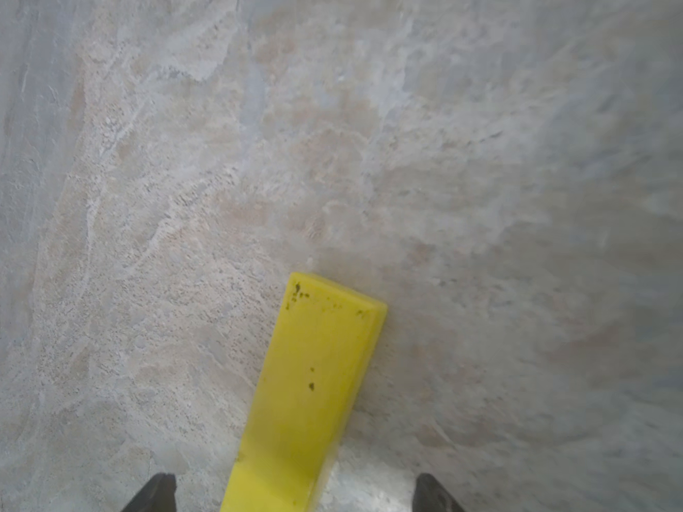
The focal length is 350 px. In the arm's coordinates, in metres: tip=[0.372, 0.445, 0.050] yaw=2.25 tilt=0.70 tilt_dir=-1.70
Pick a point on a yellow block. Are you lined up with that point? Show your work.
Yellow block: pixel (308, 392)
Spot straight below the gripper: (313, 469)
Error right in the picture ≈ 0.000 m
Error up in the picture ≈ 0.022 m
Picture right, in the arm's axes = (cos(yaw), sin(yaw)) = (cos(2.25), sin(2.25)) = (-0.628, 0.778)
Picture up, in the arm's axes = (-sin(yaw), cos(yaw)) = (-0.778, -0.628)
Move = error right · picture right + error up · picture up = 0.000 · (-0.628, 0.778) + 0.022 · (-0.778, -0.628) = (-0.017, -0.014) m
Goal = tip + move = (0.372, 0.445) + (-0.017, -0.014) = (0.355, 0.431) m
Length of the move = √((-0.017)² + (-0.014)²) = 0.022 m
Lined up (within 0.02 m)? 0.022 ≥ 0.02, so no
